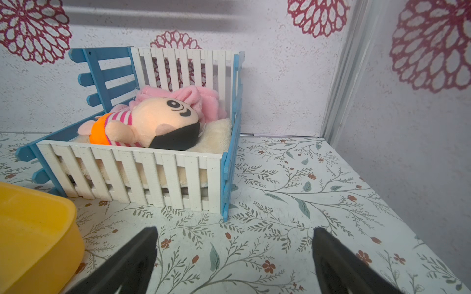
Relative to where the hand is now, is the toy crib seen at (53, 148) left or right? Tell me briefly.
Left for the toy crib.
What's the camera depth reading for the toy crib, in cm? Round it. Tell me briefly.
Depth: 24cm.
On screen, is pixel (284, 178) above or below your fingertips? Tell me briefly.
In the camera image, pixel (284, 178) is above the fingertips.
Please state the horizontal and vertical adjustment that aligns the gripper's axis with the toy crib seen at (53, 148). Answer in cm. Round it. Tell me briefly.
Move the gripper 27cm to the left and 3cm down.
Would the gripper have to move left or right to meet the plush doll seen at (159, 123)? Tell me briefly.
Easy: left.
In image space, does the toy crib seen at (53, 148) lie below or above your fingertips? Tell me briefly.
The toy crib seen at (53, 148) appears above the fingertips in the picture.
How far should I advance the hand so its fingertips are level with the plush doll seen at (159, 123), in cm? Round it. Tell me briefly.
Approximately 18cm.
